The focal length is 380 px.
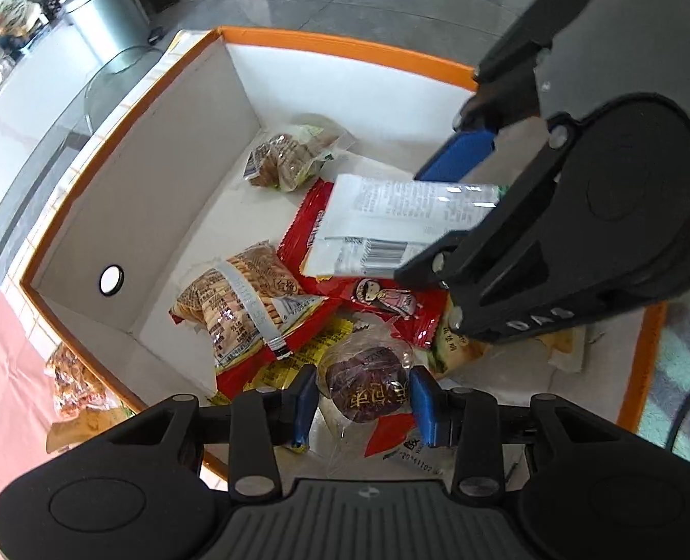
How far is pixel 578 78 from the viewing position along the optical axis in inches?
2.85

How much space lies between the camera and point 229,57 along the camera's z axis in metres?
0.23

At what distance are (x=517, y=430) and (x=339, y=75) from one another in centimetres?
21.5

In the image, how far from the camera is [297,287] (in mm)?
197

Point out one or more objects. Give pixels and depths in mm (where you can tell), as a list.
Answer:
- pink cloth (3, 383)
- dark round cake (364, 385): 130 mm

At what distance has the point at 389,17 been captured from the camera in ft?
3.27

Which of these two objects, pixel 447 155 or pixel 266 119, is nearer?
pixel 447 155

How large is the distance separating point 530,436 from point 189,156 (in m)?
0.26

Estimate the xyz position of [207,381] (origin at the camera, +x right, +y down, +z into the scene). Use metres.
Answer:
(-0.087, 0.063, 0.224)

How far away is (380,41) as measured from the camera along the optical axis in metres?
0.95

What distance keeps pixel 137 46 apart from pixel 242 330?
1.51 metres

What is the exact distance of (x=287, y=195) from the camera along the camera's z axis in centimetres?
26.4

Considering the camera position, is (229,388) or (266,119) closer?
(229,388)

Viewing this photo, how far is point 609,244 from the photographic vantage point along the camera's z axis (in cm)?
5.8

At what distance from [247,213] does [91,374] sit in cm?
16.5

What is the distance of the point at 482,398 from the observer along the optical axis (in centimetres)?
9.4

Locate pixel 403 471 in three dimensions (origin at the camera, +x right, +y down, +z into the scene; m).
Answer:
(0.030, 0.102, 0.184)

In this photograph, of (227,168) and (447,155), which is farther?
(227,168)
